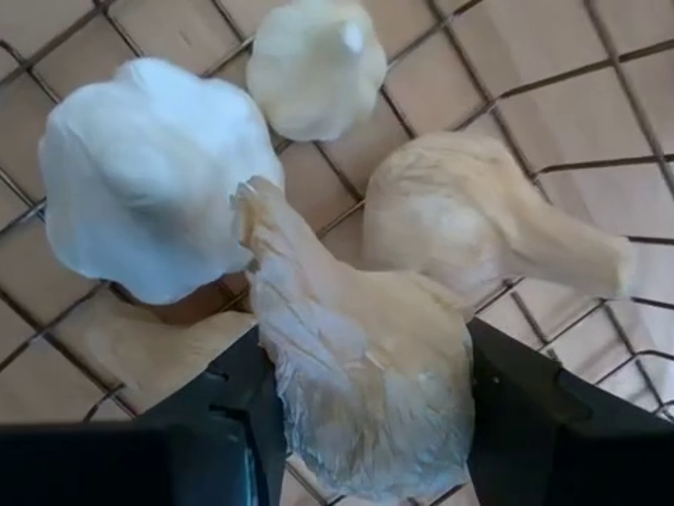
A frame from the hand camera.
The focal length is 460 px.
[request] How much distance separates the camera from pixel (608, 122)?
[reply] ~15.8 centimetres
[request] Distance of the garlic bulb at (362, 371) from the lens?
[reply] ~7.9 centimetres
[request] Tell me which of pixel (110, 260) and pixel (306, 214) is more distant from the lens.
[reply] pixel (306, 214)
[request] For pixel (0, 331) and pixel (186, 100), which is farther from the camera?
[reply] pixel (0, 331)
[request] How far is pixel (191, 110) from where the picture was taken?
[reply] ~10.2 centimetres
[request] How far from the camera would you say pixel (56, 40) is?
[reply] ~12.7 centimetres
